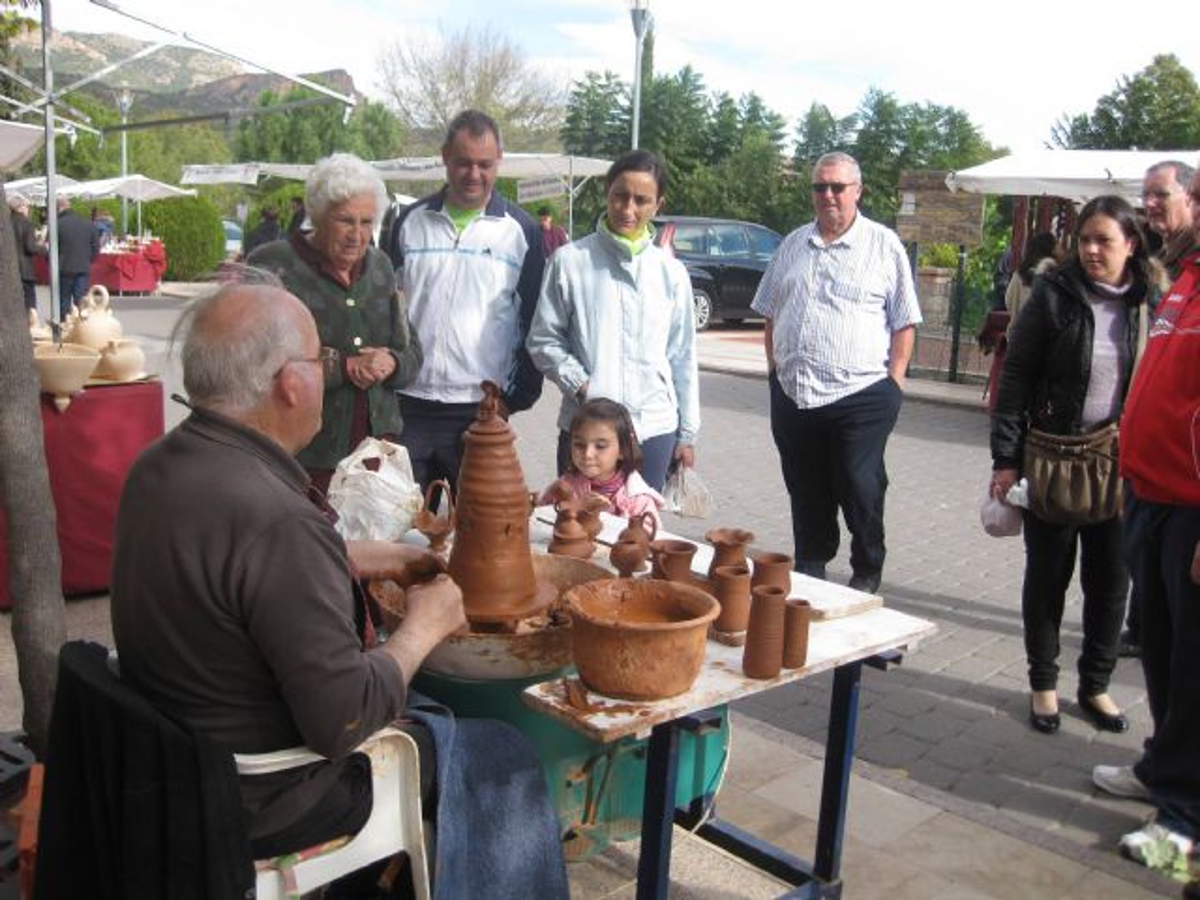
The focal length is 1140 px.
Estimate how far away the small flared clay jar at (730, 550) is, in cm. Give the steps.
Endpoints: (711, 530), (710, 578)
True size ≈ 10.7 cm
Size in the image = sqrt((711 - 710)^2 + (578 - 530)^2) = 48 px
Distance from the camera = focal length * true size / size in the image = 1140 * 10.7 / 48 = 254.1 cm
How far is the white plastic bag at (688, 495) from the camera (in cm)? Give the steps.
Endpoints: (688, 467), (688, 518)
True size ≈ 18.1 cm
Size in the image = 518 - 467 = 51 px
Distance from the camera = focal length * true size / size in the image = 1140 * 18.1 / 51 = 404.6 cm
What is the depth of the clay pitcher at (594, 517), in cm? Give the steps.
Endpoints: (603, 496), (590, 539)
True size ≈ 11.9 cm
Size in the image = sqrt((603 - 590)^2 + (539 - 496)^2) = 45 px
Distance from the camera = focal length * true size / size in the image = 1140 * 11.9 / 45 = 301.5 cm
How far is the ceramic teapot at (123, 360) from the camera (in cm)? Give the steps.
Endpoints: (98, 362), (146, 362)
True size ≈ 20.6 cm
Size in the image = 146 - 98 = 48 px
Distance from the camera = focal length * true size / size in the image = 1140 * 20.6 / 48 = 489.2 cm
